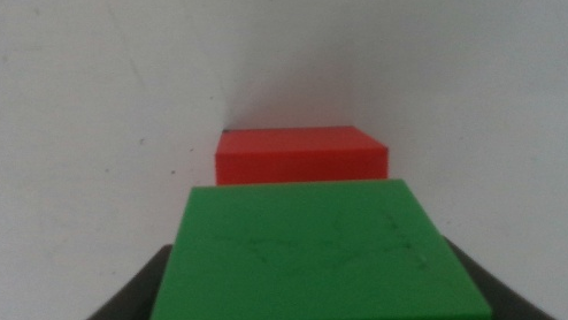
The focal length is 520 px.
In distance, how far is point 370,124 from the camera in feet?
0.64

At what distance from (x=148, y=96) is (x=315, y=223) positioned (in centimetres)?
10.6

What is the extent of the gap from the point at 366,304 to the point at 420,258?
17 millimetres

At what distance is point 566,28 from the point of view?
19.2cm

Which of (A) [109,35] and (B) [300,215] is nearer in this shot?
(B) [300,215]

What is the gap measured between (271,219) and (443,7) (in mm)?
122

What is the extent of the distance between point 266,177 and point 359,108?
0.180ft

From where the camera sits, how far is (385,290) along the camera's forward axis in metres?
0.09

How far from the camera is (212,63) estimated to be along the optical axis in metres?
0.19

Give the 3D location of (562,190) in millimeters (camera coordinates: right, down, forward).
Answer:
(110, 12, 204)

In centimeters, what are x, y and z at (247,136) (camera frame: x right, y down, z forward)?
(-1.3, -0.8, 18.3)

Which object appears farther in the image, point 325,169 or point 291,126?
point 291,126

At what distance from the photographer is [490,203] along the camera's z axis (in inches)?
8.00

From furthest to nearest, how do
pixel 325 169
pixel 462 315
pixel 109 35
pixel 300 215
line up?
pixel 109 35, pixel 325 169, pixel 300 215, pixel 462 315

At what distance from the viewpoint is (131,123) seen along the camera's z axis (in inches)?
7.56

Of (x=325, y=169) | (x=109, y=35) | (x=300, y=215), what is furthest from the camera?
(x=109, y=35)

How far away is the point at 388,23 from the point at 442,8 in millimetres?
21

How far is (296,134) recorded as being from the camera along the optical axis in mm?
186

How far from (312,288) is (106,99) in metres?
0.13

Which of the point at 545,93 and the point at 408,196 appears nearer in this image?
the point at 408,196

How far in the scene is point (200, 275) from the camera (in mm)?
93

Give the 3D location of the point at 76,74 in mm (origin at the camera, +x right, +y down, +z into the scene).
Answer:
(-74, -31, 188)

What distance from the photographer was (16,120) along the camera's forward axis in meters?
0.19
